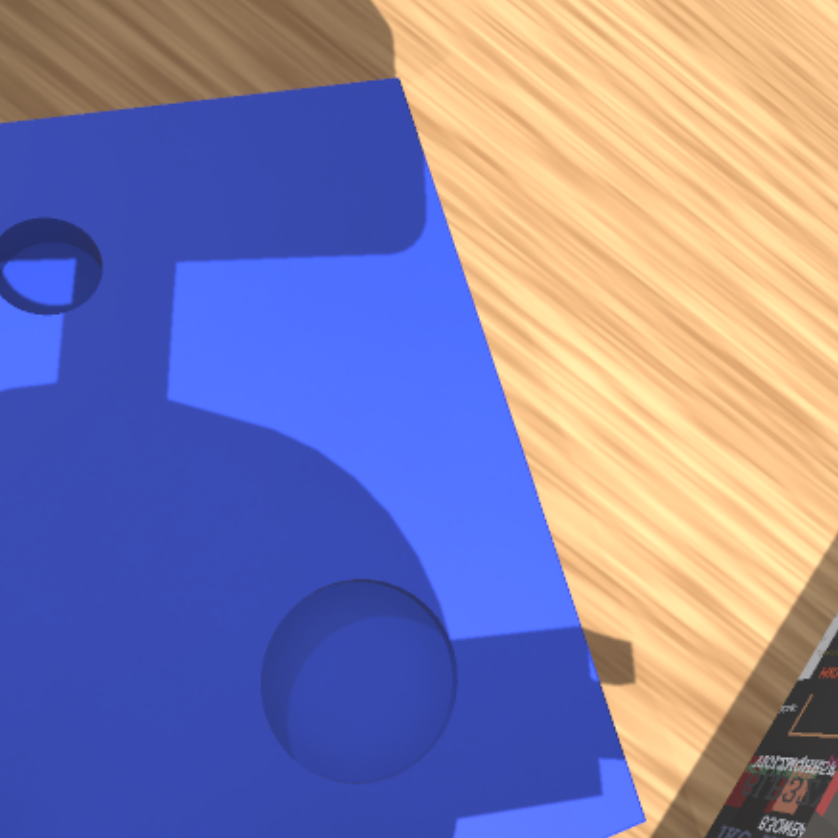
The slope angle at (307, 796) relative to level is 0°.
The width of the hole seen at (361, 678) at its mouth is 3.0 cm.
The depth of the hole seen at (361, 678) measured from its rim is 0.3 cm.
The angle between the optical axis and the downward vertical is 21°.
